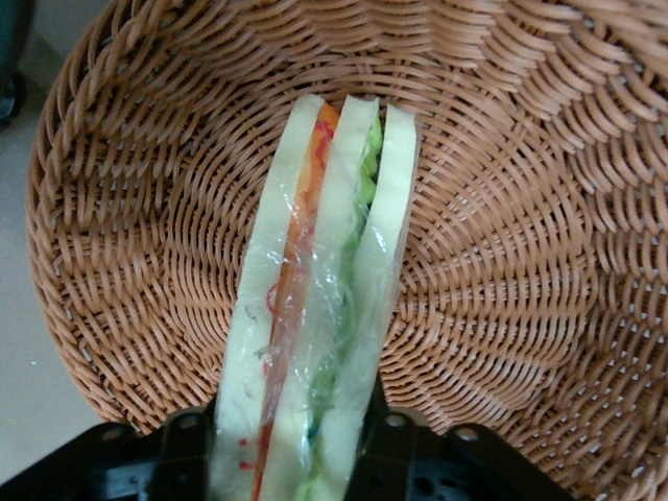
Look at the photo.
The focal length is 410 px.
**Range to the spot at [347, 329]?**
About 11.9 cm from the camera.

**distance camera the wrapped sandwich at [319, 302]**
The depth is 11.9 cm.

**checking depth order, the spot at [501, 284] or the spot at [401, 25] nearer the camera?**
The spot at [401, 25].

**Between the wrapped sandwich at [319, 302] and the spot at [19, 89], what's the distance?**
Around 20.4 cm.

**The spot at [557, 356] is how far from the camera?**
About 19.6 cm from the camera.

